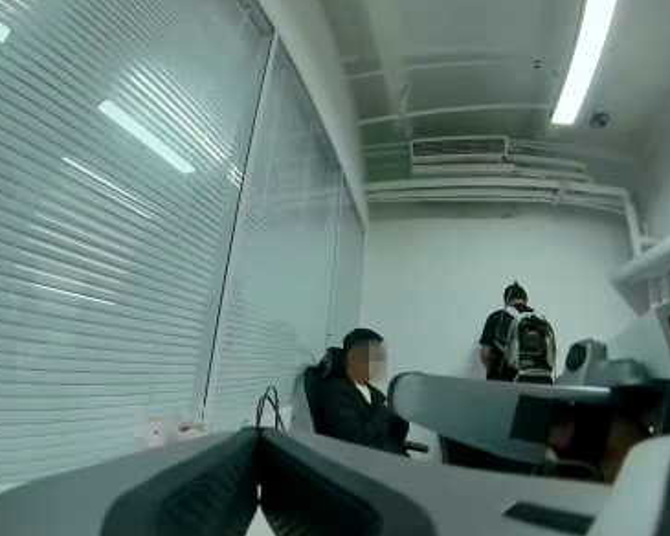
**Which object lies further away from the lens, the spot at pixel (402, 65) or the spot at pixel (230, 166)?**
the spot at pixel (402, 65)

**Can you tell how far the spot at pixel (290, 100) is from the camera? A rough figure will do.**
approximately 1.17 m

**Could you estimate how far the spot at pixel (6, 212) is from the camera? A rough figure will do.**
approximately 0.20 m

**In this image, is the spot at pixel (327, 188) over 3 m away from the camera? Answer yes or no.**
no

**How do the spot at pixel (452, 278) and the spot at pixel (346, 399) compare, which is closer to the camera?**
the spot at pixel (346, 399)

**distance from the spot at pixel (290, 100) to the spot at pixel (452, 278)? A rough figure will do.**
approximately 2.20 m

